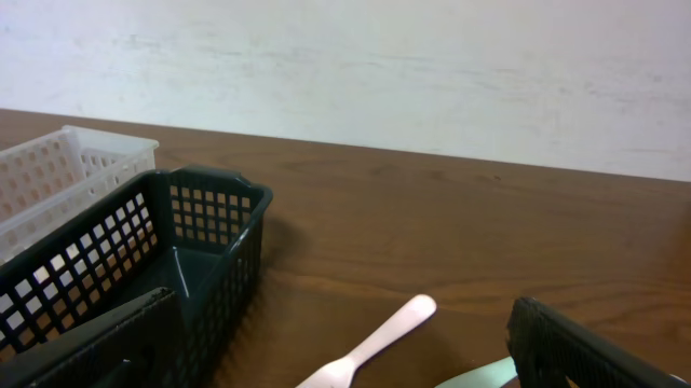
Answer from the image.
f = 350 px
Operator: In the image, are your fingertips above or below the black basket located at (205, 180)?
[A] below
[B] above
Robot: A
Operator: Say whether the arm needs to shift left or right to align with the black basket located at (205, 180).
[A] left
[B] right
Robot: A
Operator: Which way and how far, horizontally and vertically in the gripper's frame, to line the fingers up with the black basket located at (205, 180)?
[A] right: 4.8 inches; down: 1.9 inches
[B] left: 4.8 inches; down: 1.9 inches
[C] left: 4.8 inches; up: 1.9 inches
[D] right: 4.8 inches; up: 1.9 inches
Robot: B
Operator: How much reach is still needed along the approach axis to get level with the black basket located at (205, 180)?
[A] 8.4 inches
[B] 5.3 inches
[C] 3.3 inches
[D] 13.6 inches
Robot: A
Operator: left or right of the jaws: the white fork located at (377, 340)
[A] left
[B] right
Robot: B
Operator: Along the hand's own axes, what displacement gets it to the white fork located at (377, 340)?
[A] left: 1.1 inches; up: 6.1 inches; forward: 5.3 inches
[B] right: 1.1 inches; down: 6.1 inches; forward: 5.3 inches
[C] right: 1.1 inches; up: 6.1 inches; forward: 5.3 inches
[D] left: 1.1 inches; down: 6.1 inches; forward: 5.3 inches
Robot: B
